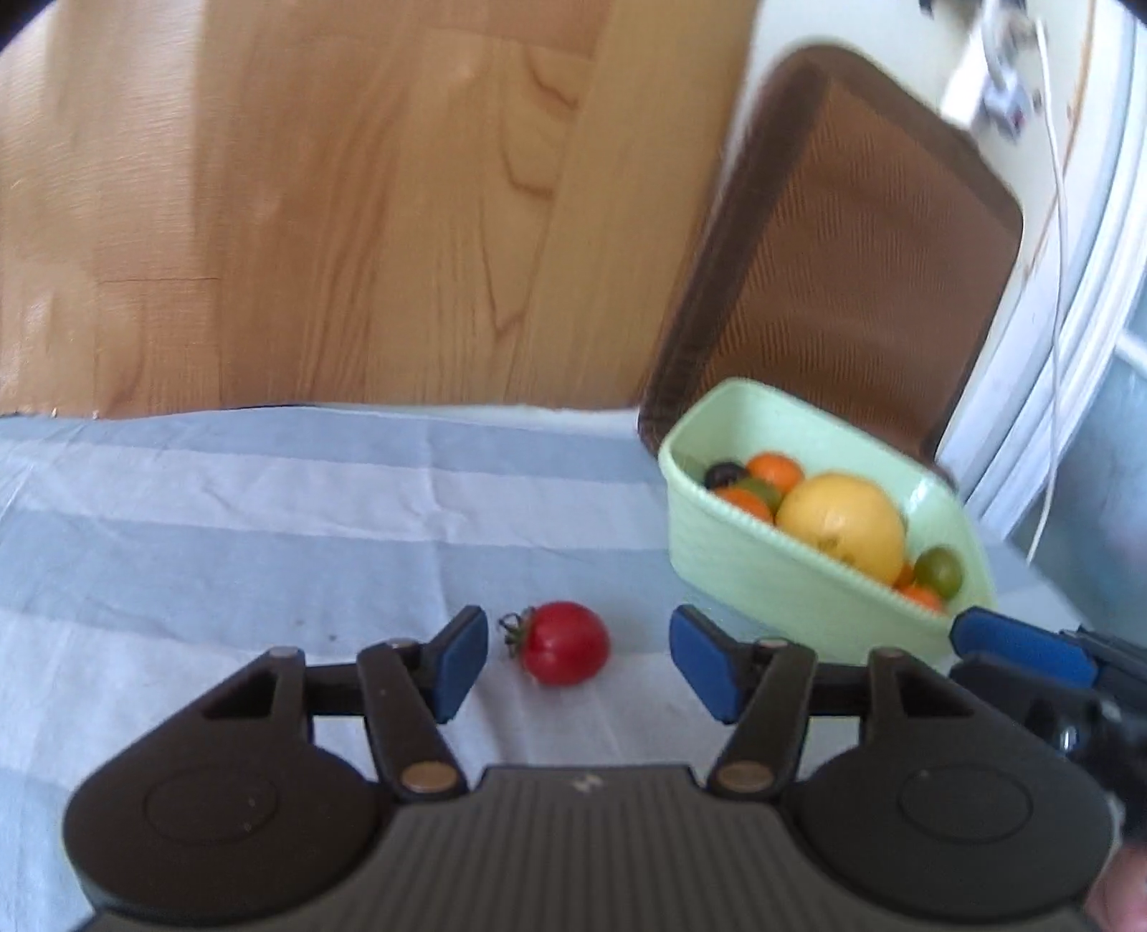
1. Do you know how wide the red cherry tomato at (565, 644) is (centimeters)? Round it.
Around 3 cm, I'd say.
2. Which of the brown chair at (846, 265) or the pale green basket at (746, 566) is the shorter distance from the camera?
The pale green basket is nearer the lens.
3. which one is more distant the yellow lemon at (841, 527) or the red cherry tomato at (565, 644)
The yellow lemon is the farther one.
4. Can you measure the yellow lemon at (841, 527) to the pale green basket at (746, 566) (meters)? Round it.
About 0.04 m, straight-line.
